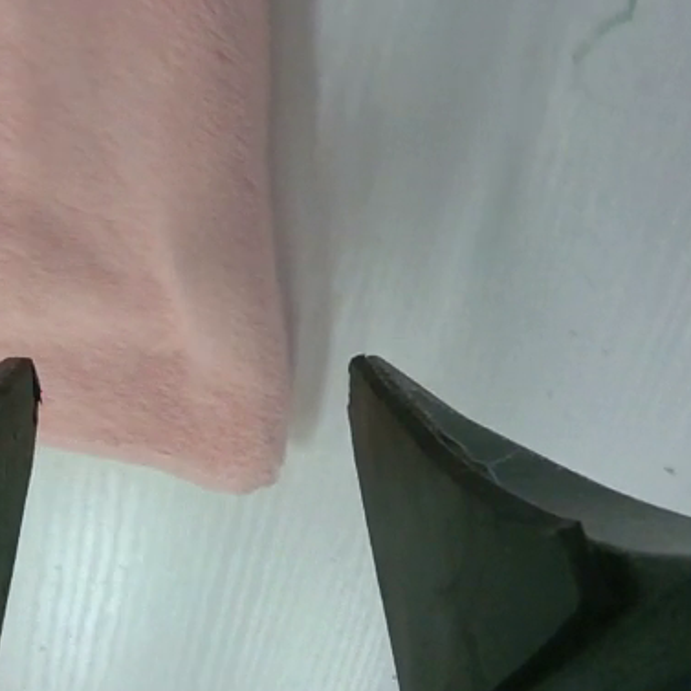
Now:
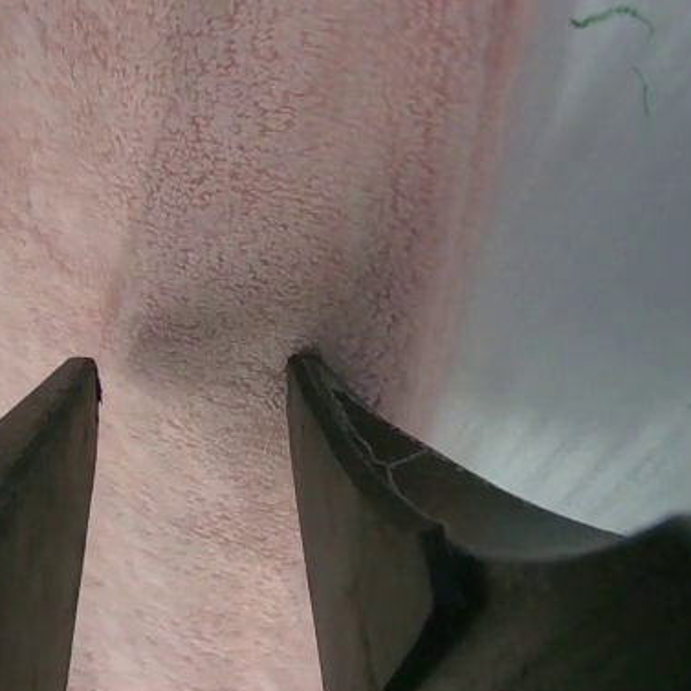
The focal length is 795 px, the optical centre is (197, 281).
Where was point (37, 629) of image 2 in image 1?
on the gripper
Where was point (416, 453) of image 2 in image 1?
on the gripper
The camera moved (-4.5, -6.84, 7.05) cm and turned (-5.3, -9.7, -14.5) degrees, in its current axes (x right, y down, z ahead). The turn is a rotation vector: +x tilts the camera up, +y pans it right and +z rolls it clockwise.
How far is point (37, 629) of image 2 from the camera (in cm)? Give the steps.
Same point in image 1: it moves with the camera, so can't triangulate
Depth ≈ 9.0 cm
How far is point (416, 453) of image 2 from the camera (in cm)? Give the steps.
Same point in image 1: it moves with the camera, so can't triangulate
Depth ≈ 9.6 cm
